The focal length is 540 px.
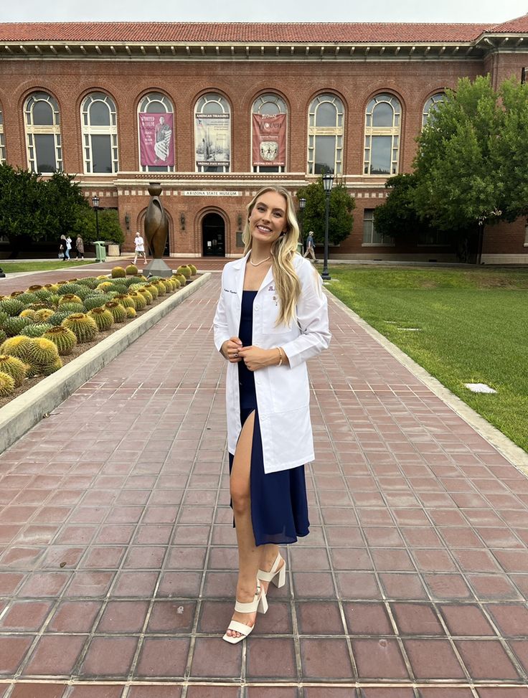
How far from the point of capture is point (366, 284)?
73.2 ft

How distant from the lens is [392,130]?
125ft

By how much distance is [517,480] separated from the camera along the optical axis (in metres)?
4.06

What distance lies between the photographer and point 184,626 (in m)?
2.54

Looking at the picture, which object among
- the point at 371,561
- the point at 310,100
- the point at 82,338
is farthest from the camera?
the point at 310,100

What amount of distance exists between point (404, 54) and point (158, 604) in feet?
136

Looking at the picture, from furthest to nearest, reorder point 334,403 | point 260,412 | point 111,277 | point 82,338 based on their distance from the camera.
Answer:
1. point 111,277
2. point 82,338
3. point 334,403
4. point 260,412

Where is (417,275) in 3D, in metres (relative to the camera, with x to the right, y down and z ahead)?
(7.00, -3.35, 24.61)

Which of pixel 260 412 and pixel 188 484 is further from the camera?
pixel 188 484

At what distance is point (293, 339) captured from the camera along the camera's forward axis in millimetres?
2469

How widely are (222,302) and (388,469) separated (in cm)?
240

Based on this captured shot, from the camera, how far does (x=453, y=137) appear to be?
24000mm

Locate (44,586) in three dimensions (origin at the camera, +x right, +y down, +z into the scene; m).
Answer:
(-1.16, 1.25, 2.84)

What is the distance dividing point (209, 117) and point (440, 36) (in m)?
17.1

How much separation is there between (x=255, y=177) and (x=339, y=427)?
3554cm

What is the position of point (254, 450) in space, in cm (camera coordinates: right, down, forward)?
(-4, 45, 239)

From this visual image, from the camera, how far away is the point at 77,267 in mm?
26516

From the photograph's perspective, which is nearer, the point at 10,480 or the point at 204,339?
the point at 10,480

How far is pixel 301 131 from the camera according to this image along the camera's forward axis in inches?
1495

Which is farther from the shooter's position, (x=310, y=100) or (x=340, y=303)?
(x=310, y=100)

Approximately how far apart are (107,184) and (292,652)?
132 feet

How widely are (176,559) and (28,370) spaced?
14.4 ft

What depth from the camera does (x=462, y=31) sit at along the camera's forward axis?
1523 inches
